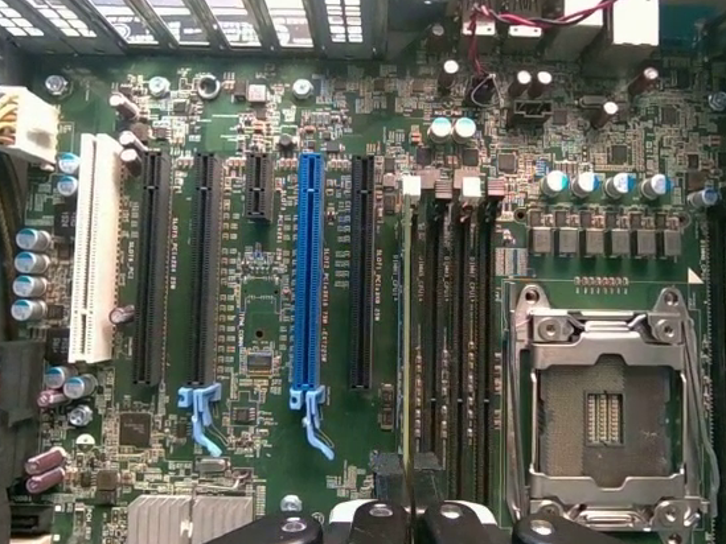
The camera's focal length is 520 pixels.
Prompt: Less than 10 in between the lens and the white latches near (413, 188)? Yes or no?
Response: yes

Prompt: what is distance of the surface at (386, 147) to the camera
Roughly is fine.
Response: 8 in

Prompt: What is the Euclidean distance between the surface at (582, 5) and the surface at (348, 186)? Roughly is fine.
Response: 4 in

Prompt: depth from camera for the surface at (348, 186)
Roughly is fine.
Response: 8 in

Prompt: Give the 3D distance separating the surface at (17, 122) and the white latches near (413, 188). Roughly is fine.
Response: 6 in

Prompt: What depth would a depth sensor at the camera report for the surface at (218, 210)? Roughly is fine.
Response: 8 in

